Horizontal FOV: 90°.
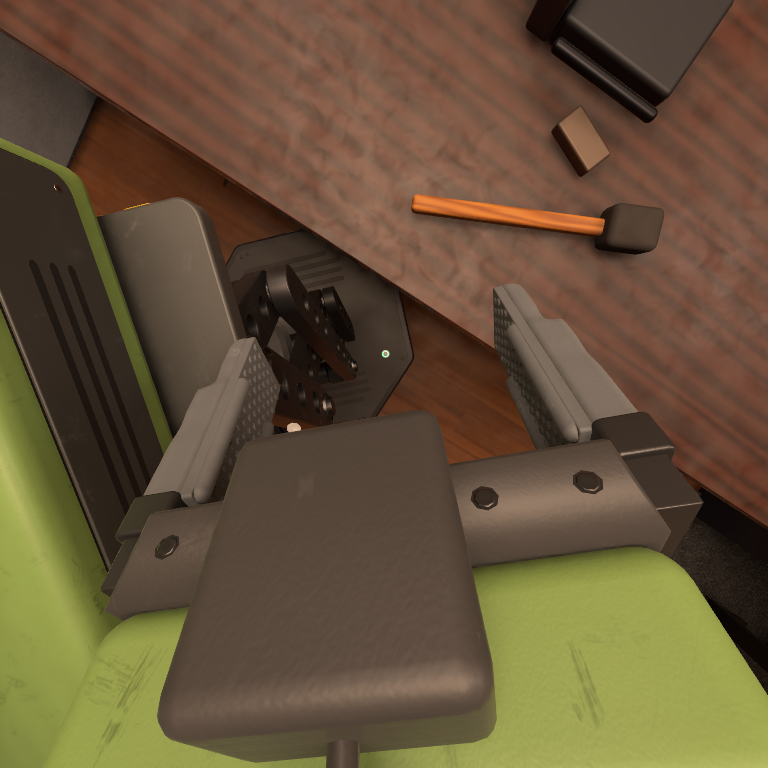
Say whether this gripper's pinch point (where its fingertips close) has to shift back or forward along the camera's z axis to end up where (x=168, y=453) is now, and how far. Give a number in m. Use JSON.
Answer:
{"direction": "back", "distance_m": 0.049}

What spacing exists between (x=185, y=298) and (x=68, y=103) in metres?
1.408

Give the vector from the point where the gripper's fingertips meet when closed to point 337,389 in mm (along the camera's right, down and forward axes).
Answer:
(-118, 32, 826)

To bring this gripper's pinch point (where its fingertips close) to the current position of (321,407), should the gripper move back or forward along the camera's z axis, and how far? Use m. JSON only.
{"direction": "forward", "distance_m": 0.243}

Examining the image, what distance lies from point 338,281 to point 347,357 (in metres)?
0.317

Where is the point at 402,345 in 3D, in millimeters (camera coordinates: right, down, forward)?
(47, -98, 961)

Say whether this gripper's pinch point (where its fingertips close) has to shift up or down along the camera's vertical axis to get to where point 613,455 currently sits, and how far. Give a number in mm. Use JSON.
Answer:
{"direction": "down", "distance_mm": 31}

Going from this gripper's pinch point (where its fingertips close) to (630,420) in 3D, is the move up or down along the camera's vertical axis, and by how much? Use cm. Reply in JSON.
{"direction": "down", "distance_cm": 2.6}

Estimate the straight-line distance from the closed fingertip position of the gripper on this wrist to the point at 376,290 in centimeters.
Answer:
80.8

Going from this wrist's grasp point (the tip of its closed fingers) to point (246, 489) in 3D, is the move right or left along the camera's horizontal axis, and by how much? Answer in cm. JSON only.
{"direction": "left", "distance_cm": 1.6}

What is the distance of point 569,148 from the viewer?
0.402 m

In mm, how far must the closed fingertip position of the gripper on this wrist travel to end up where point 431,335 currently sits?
1061

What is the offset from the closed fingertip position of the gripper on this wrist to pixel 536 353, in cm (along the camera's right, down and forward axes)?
(4.7, 0.9, -4.8)

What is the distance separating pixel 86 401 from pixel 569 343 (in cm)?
16.7

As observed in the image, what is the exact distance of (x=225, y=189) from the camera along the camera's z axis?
112.6 cm

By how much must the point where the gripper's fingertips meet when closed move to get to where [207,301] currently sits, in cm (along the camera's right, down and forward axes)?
(-8.4, -2.3, 2.9)

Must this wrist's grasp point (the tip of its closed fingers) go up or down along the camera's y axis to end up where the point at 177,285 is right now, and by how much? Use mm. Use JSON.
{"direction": "up", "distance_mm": 30}

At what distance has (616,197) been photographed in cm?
42.4

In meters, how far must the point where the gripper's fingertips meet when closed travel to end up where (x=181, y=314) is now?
0.104

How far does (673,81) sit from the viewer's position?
0.367 metres
